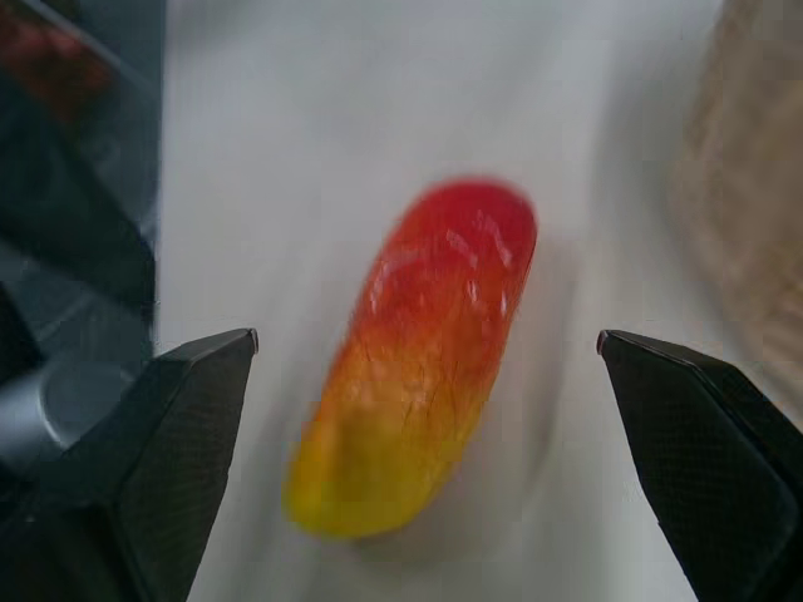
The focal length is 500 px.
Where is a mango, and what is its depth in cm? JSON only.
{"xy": [420, 351], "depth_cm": 13.2}
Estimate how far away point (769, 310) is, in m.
0.14
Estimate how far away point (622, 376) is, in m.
0.09
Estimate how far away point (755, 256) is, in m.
0.14
